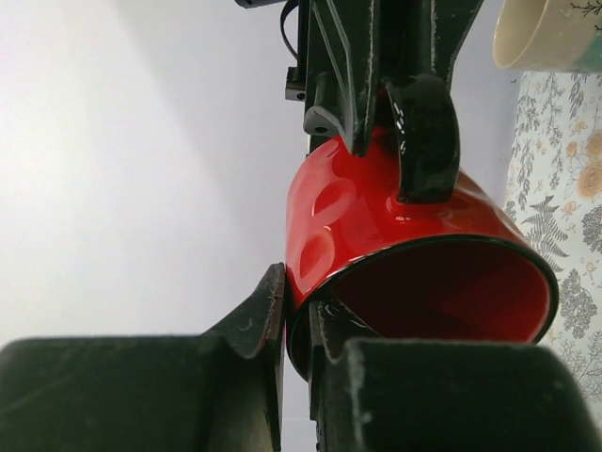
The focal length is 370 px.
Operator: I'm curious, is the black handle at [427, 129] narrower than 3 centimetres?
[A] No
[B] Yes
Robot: [B] Yes
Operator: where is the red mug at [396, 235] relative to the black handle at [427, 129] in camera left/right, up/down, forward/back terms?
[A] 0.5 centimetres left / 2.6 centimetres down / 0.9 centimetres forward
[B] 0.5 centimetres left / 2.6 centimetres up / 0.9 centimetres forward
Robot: [A] 0.5 centimetres left / 2.6 centimetres down / 0.9 centimetres forward
